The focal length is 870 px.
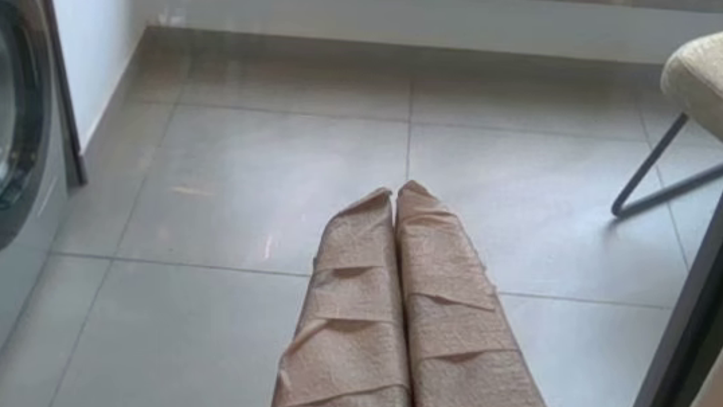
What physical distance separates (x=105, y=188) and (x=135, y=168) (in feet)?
0.27

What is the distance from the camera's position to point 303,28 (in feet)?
7.25

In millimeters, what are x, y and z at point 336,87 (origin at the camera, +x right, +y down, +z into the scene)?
(-65, -274, 2133)

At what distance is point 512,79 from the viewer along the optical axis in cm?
218.7

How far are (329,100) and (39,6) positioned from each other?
0.78 meters

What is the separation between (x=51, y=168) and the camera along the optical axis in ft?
5.29

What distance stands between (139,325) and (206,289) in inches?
5.83

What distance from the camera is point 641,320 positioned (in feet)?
5.47

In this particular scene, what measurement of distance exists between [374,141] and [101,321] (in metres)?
0.76

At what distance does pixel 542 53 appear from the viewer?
2.19 m

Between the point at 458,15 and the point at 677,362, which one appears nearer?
the point at 677,362

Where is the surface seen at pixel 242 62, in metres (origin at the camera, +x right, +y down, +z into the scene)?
(-0.302, -0.345, 2.179)

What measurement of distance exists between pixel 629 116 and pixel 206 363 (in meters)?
1.19

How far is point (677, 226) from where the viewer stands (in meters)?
1.85

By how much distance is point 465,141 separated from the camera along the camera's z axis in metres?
2.02

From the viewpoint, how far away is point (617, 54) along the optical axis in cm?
217.7

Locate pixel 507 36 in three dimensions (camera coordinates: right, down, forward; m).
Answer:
(0.354, -0.402, 2.178)

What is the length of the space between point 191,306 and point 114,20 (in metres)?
0.77

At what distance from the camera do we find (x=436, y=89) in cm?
214.9
